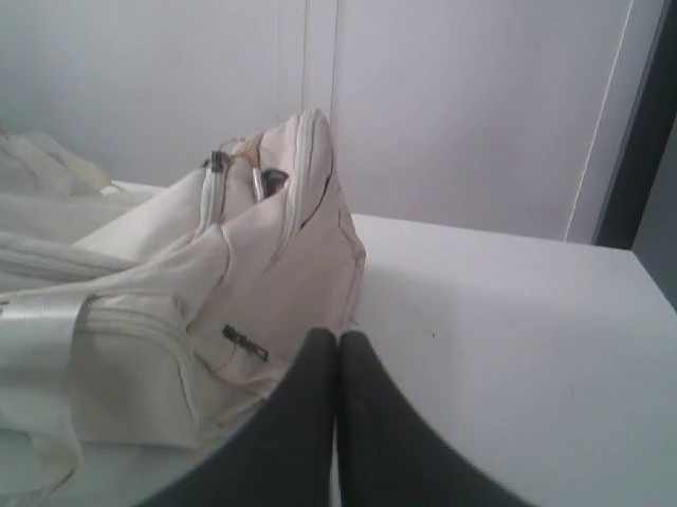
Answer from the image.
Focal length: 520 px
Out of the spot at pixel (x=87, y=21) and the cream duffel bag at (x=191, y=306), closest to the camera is the cream duffel bag at (x=191, y=306).
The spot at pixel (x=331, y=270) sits 0.518 metres from the camera.
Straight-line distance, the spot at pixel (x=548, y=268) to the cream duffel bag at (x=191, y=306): 0.507 metres.
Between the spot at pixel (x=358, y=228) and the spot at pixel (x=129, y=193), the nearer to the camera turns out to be the spot at pixel (x=129, y=193).
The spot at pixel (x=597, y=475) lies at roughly 0.369 metres from the camera.
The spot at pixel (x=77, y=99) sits 1.257 metres from the camera.
